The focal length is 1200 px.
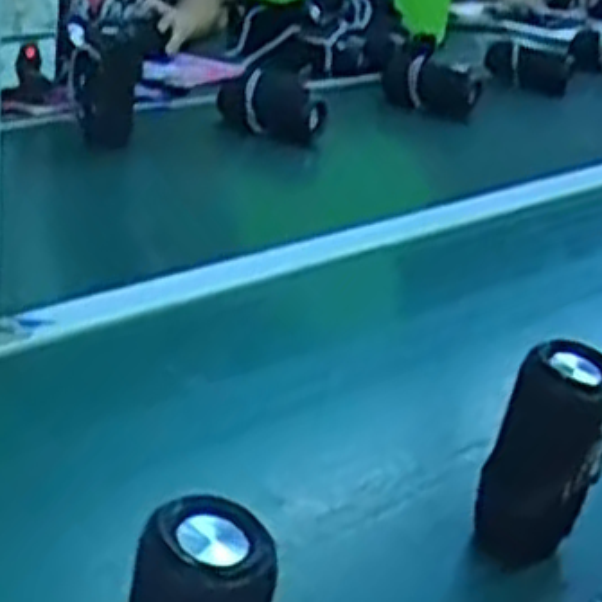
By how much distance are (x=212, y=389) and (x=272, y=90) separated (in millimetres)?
652

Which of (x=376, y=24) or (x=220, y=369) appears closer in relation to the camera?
(x=220, y=369)

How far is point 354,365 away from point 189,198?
0.572m

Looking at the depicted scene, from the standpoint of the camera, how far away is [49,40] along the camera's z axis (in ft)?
4.744

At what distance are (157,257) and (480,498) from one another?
2.862 ft

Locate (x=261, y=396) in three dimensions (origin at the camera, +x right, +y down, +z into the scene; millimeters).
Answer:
(-33, 78, 983)

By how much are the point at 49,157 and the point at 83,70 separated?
0.596 ft

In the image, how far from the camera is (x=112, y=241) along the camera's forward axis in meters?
1.592

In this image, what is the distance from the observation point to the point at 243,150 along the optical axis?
5.107 ft

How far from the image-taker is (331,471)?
897 mm

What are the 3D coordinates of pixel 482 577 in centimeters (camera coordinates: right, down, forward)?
(12.0, 18.3, 79.5)

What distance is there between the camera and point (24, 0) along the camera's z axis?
1364 millimetres

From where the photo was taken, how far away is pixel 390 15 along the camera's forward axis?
5.764 feet

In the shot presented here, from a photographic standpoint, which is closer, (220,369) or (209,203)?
(220,369)

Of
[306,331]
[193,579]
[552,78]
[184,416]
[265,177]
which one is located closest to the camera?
[193,579]

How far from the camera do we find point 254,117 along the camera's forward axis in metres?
1.545

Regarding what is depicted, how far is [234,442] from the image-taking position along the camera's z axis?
0.900 m

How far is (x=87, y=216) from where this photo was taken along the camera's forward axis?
5.163 ft

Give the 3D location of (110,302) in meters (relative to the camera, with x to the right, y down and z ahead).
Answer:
(-0.176, 0.001, 1.100)

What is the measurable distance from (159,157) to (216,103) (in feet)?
0.366

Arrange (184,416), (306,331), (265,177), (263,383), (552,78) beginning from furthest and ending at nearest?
1. (552,78)
2. (265,177)
3. (306,331)
4. (263,383)
5. (184,416)

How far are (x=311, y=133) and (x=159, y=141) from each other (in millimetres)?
196

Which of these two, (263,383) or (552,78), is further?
(552,78)
